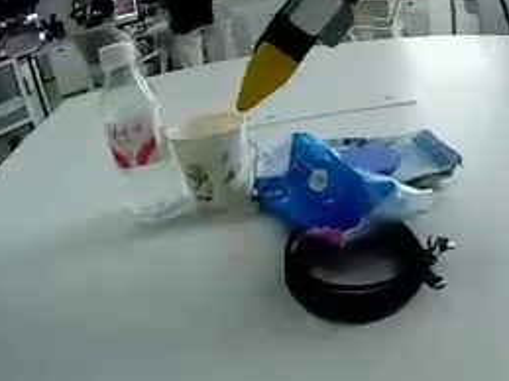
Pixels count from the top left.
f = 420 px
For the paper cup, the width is 67 mm.
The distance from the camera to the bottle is 342 mm.
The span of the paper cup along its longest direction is 95 mm.
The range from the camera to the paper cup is 360 mm.
